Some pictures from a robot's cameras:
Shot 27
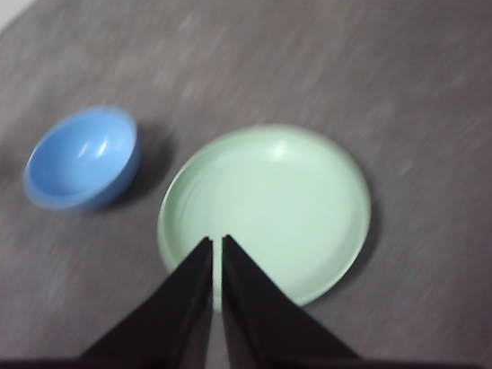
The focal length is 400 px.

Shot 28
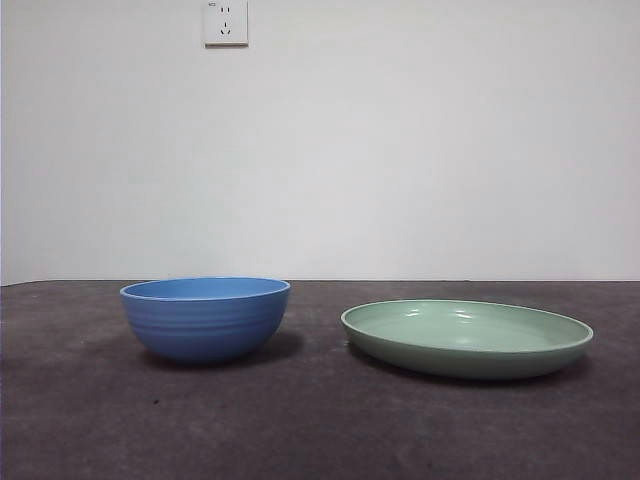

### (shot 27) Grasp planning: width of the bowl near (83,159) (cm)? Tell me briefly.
My estimate is 13.5 cm.

